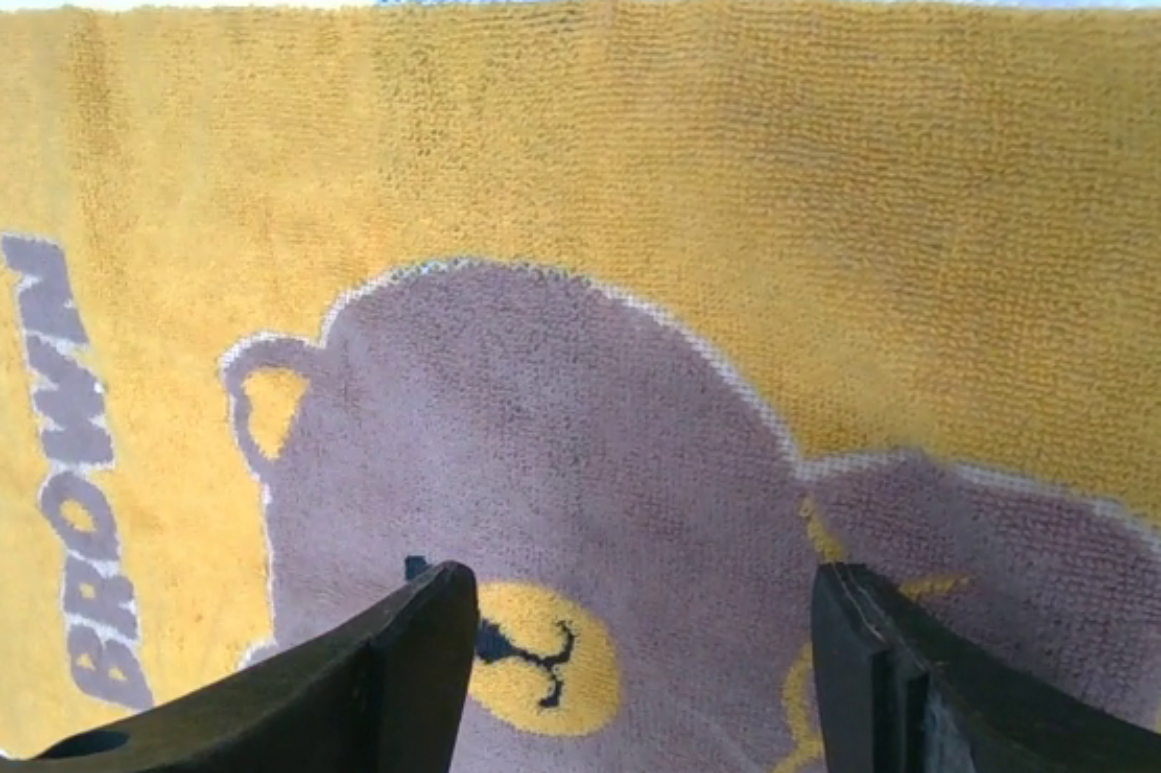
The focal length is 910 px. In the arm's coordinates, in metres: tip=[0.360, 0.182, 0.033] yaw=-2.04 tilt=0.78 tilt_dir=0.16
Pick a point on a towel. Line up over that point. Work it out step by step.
Towel: pixel (644, 283)
Going straight down, the gripper lands at: (696, 546)
Error right in the image: about -0.009 m
Error up in the image: about 0.046 m
Image right, in the arm's axes = (cos(yaw), sin(yaw)) = (cos(-2.04), sin(-2.04)) = (-0.452, -0.892)
Image up, in the arm's axes = (-sin(yaw), cos(yaw)) = (0.892, -0.452)
Move = error right * image right + error up * image up = -0.009 * (-0.452, -0.892) + 0.046 * (0.892, -0.452) = (0.045, -0.013) m
Goal = tip + move = (0.360, 0.182) + (0.045, -0.013) = (0.405, 0.169) m
Distance to move = sqrt(0.045^2 + (-0.013)^2) = 0.047 m
Lined up before moving (within 0.02 m)? 0.047 >= 0.02, so no
